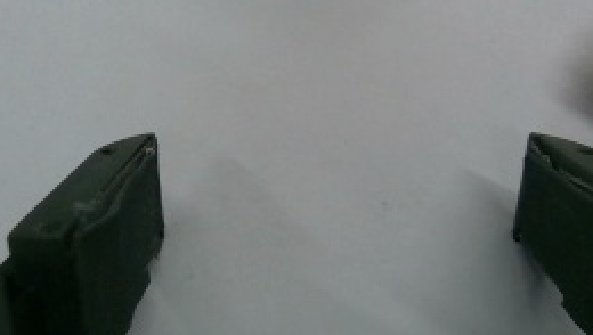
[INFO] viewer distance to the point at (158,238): 10.1 cm
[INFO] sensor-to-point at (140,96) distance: 11.9 cm
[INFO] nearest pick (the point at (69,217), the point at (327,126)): the point at (69,217)
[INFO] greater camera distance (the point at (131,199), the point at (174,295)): the point at (174,295)
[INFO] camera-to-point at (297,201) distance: 10.7 cm
